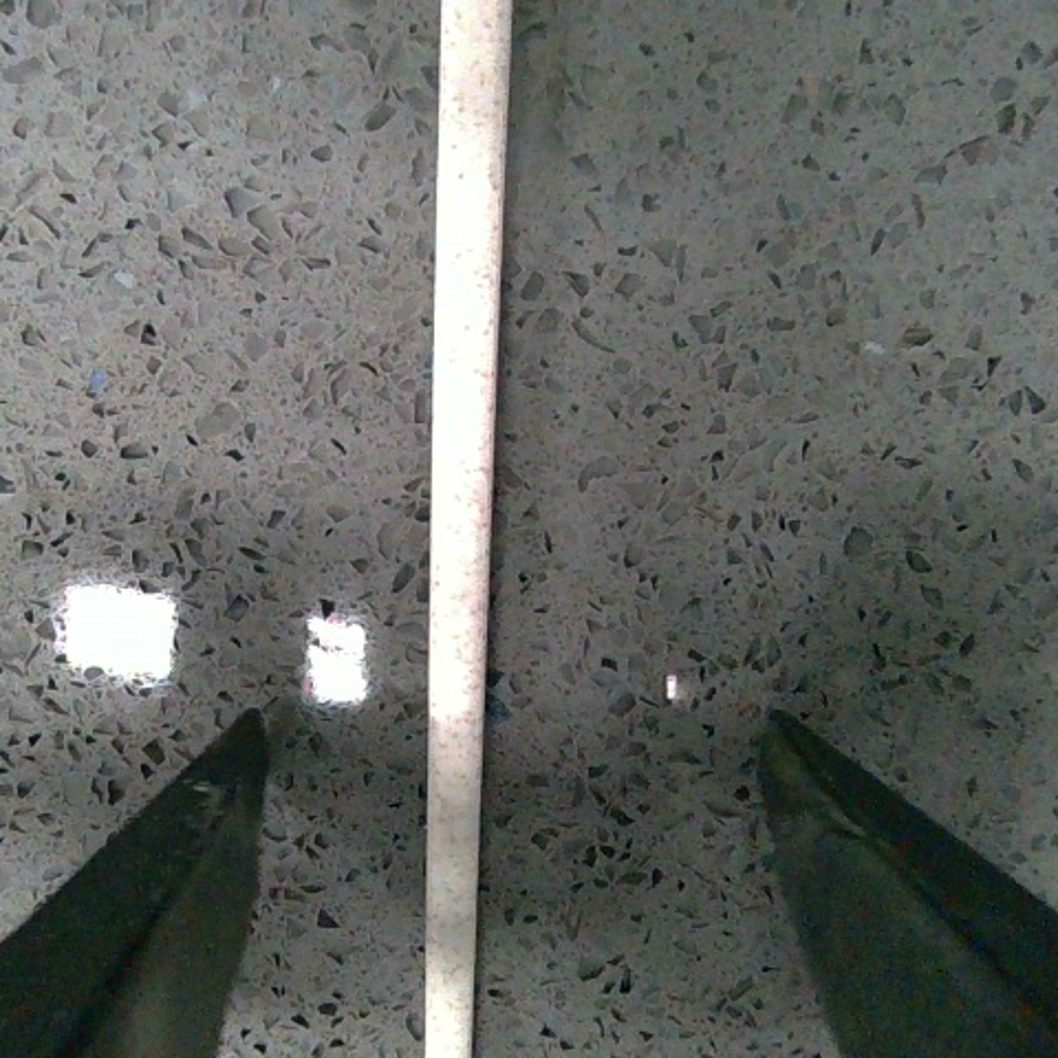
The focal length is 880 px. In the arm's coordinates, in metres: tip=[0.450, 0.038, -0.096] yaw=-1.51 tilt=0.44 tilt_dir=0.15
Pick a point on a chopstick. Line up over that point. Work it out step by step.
Chopstick: at (466, 530)
Going straight down, the gripper lands at: (493, 736)
Offset right in the image ≈ -0.004 m
Offset up in the image ≈ 0.024 m
Image right, in the arm's axes = (cos(yaw), sin(yaw)) = (cos(-1.51), sin(-1.51)) = (0.061, -0.998)
Image up, in the arm's axes = (-sin(yaw), cos(yaw)) = (0.998, 0.061)
Move = offset right × image right + offset up × image up = -0.004 × (0.061, -0.998) + 0.024 × (0.998, 0.061) = (0.024, 0.005) m
Target = tip + move = (0.450, 0.038) + (0.024, 0.005) = (0.474, 0.043) m
Length of the move = √(0.024² + 0.005²) = 0.025 m
Lined up already (within 0.02 m)? 0.025 ≥ 0.02, so no
